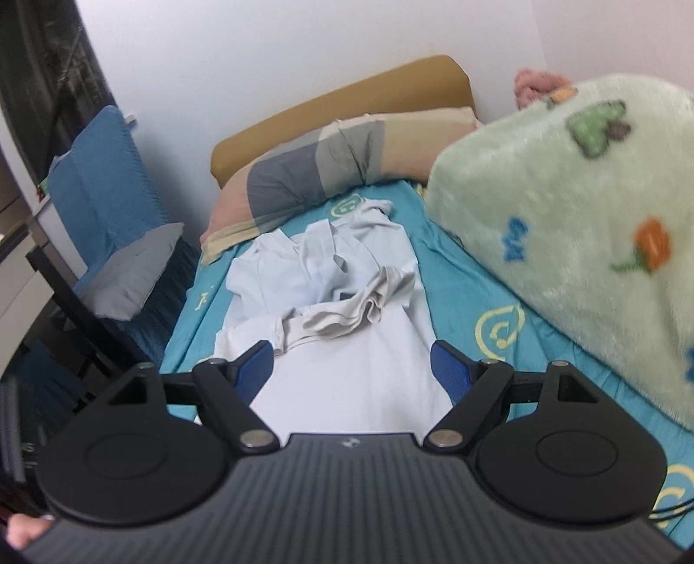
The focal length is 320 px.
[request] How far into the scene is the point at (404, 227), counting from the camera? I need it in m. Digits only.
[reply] 0.492
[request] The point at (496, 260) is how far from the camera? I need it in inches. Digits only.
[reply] 13.2
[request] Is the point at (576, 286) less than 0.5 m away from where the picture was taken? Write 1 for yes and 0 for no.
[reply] 1
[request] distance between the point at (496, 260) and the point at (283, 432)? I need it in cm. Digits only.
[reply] 29.0
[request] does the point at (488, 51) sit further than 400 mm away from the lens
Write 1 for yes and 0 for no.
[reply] 1
